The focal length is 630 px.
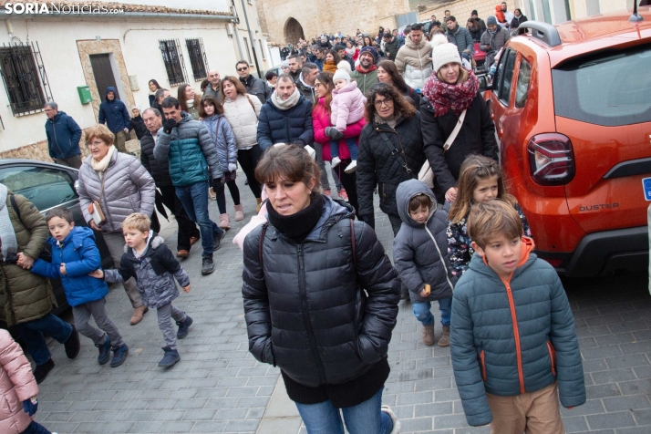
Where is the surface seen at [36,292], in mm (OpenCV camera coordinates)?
(-2447, 638, 5340)

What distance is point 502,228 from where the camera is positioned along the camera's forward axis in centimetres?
273

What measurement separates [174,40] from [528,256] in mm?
19789

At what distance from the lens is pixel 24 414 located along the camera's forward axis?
12.8ft

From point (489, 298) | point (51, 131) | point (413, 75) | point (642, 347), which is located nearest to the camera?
point (489, 298)

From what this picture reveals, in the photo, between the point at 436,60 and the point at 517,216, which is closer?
the point at 517,216

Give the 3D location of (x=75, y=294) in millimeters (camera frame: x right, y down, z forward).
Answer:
(-2111, 650, 5312)

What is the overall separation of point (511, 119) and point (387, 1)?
49201 mm

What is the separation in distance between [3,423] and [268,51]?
107ft

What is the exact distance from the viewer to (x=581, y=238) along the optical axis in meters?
3.99

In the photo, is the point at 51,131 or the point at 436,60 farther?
the point at 51,131

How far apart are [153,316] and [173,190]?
2.03m

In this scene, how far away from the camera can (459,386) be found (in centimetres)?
286

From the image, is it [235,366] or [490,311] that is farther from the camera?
[235,366]

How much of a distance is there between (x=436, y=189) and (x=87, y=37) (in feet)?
43.2

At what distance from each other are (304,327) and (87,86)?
14095mm

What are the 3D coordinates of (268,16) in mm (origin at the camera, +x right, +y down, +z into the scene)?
(-5457, -19167, 60312)

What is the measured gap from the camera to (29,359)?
5.93 metres

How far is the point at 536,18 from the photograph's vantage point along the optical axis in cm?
2047

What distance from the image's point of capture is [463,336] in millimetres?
2830

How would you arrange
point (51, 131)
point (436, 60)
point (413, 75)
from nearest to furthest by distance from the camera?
point (436, 60), point (413, 75), point (51, 131)

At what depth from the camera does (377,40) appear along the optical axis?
31.2 m

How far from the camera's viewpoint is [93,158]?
612cm
